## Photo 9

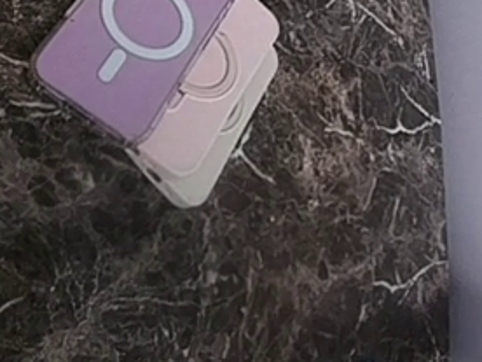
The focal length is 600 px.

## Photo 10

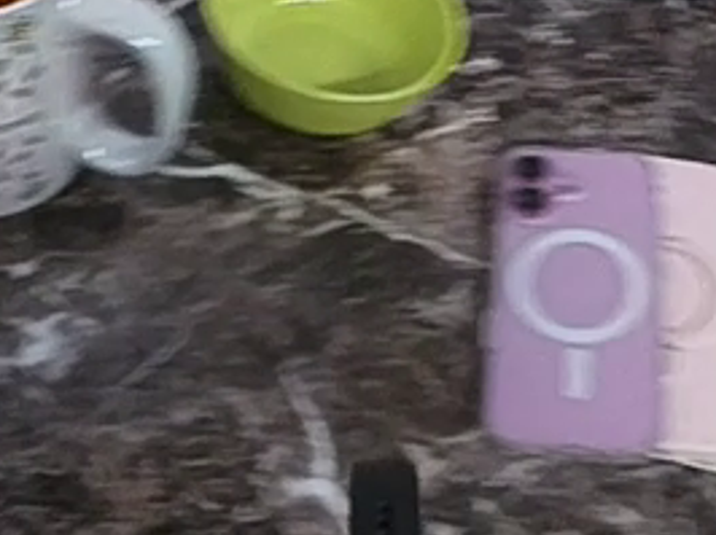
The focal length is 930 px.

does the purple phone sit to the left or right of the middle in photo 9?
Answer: left
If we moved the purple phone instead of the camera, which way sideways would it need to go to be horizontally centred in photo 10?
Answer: left
